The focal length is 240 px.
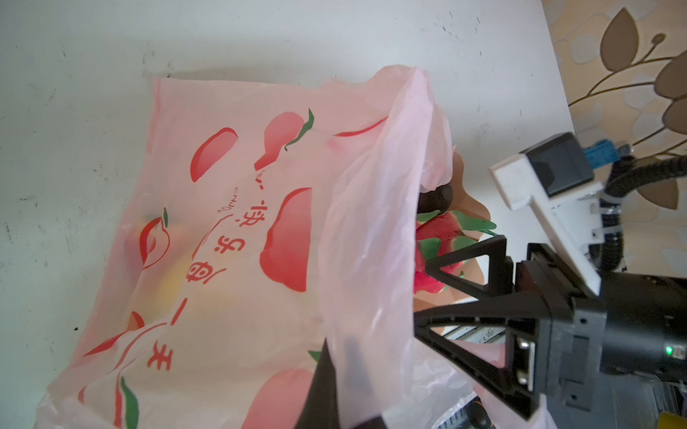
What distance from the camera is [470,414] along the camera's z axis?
1.209 ft

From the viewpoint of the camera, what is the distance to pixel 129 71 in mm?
280

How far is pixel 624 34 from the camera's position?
0.50m

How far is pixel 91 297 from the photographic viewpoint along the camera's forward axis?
0.25 m

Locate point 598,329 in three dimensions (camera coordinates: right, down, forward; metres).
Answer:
(0.135, 0.057, 0.127)

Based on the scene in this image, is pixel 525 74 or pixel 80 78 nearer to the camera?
pixel 80 78

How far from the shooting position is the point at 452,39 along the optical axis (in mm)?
457

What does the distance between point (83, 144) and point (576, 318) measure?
44.7 centimetres

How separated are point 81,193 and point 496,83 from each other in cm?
67.6

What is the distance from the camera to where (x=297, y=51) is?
0.35m

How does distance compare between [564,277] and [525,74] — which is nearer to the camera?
[564,277]

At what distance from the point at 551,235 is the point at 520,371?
0.09 metres

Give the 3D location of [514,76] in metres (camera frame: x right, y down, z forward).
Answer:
(0.364, -0.274, 0.509)

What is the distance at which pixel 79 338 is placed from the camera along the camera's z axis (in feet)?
0.80

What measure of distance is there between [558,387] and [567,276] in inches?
2.43

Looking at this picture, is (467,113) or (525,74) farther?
(525,74)

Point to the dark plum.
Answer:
(435, 197)

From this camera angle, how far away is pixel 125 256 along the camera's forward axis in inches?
10.23
